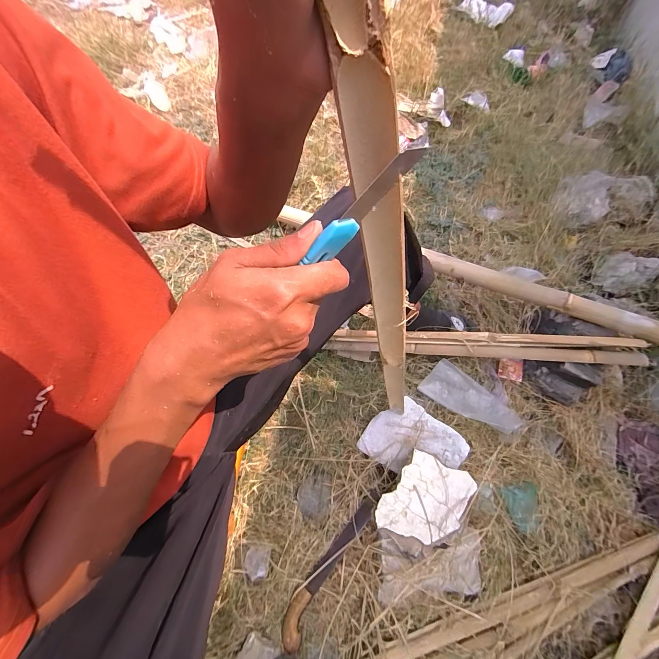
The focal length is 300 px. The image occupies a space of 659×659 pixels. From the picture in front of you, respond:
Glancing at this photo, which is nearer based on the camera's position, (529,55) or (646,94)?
(646,94)

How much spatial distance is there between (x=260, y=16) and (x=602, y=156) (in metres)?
1.651

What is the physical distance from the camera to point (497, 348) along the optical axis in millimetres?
707

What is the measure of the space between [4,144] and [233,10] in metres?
0.170

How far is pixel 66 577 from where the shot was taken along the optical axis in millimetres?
210

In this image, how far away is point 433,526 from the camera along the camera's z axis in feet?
1.790

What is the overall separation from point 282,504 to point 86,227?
0.628 meters

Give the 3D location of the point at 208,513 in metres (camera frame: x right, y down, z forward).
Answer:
(-0.149, 0.226, 0.372)

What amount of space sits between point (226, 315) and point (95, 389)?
0.151m

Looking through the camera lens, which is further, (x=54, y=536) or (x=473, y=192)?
(x=473, y=192)

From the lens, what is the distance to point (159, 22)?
1.450 m

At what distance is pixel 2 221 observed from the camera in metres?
0.169

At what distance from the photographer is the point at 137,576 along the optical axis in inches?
12.15

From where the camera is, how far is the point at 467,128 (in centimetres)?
110.8

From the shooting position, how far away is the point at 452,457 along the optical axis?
62.3 cm

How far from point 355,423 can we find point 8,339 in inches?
25.28

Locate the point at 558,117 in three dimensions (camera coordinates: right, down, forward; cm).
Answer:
(90.9, -84.1, 120.3)

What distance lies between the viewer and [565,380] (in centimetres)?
73.3

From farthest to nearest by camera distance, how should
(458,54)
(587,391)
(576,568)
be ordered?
1. (458,54)
2. (587,391)
3. (576,568)

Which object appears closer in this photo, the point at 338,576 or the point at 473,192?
the point at 338,576

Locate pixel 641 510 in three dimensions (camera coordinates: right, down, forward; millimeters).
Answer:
(702, 407, 682)

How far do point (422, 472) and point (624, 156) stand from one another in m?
1.420

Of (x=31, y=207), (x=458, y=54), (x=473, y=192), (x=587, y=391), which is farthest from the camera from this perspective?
(x=458, y=54)
